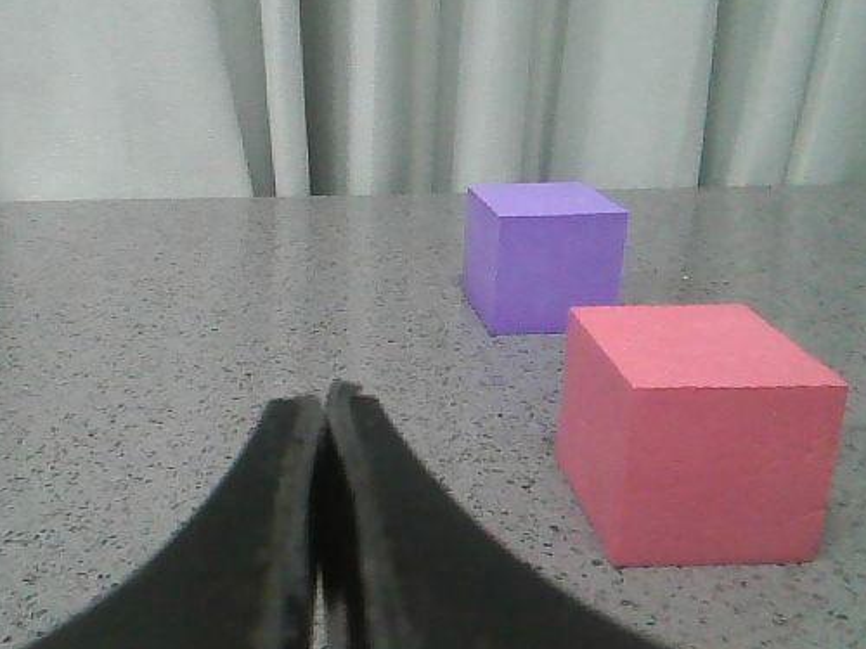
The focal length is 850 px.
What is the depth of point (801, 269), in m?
0.49
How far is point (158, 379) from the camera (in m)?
0.37
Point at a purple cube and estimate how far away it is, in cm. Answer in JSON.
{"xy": [544, 243], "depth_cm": 39.3}
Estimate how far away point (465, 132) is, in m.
0.66
